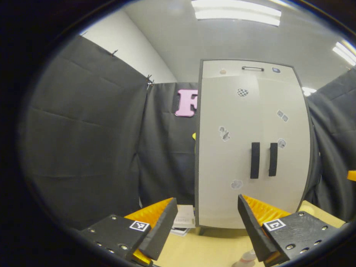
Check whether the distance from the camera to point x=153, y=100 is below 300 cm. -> Yes
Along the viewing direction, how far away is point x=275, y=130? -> ~38.4 cm
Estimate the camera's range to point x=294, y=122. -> ~35.4 cm
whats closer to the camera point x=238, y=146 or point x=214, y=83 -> Point x=238, y=146
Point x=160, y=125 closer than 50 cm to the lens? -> No
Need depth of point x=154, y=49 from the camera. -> ~187.7 cm
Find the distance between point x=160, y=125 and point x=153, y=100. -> ~33.8 cm
